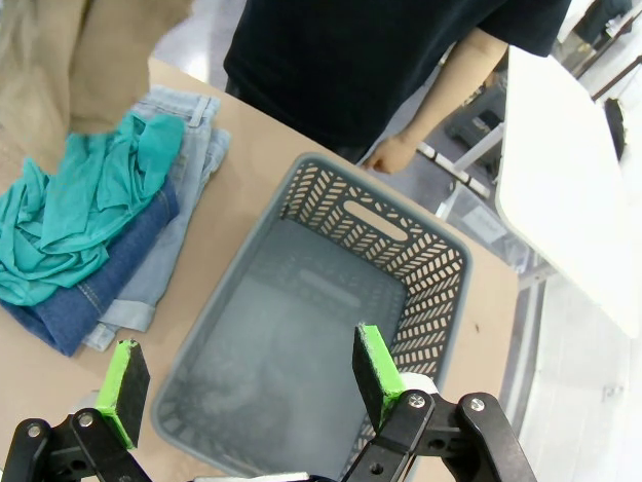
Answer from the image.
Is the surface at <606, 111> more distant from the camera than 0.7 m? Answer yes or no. Yes
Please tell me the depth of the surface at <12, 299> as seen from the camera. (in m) Approx. 0.262 m
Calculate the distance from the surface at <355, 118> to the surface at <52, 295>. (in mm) Approx. 504 mm
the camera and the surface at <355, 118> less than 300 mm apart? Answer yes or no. No
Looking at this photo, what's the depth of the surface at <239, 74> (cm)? Approx. 61.1 cm
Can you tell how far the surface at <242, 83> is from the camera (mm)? Approx. 621 mm
